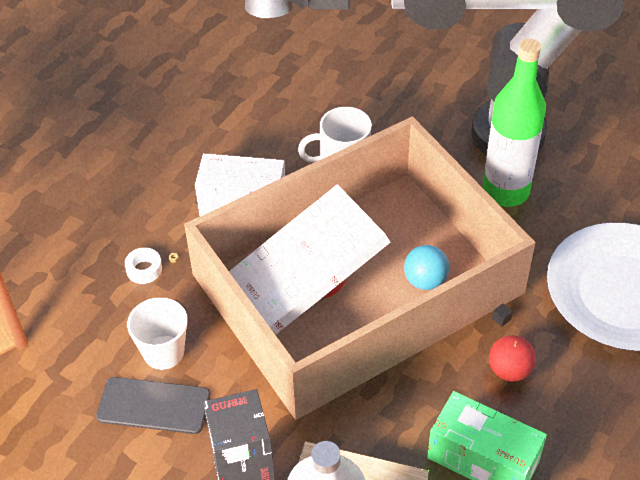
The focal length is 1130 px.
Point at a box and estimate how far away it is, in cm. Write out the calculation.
Pixel: (484, 442)
Endpoints: (435, 422), (534, 468)
Size in pixels = √((534 - 435)² + (468 - 422)²) = 109 px
True size ≈ 13.7 cm
Distance = focal length × true size / size in pixels = 1130 × 13.7 / 109 = 142.0 cm
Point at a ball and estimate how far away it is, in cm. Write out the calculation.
Pixel: (426, 267)
Endpoints: (404, 267), (449, 267)
Size in pixels = 449 - 404 = 45 px
True size ≈ 6.5 cm
Distance = focal length × true size / size in pixels = 1130 × 6.5 / 45 = 163.2 cm
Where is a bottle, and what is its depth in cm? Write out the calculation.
Pixel: (516, 131)
Endpoints: (492, 117), (542, 127)
Size in pixels = √((542 - 492)² + (127 - 117)²) = 51 px
True size ≈ 7.5 cm
Distance = focal length × true size / size in pixels = 1130 × 7.5 / 51 = 166.2 cm
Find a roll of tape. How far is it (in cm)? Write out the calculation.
Pixel: (139, 258)
Endpoints: (126, 270), (160, 261)
Size in pixels = √((160 - 126)² + (270 - 261)²) = 35 px
True size ≈ 5.2 cm
Distance = focal length × true size / size in pixels = 1130 × 5.2 / 35 = 167.9 cm
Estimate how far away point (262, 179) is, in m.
1.723
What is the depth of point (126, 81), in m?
1.983
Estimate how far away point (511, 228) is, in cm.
160.3
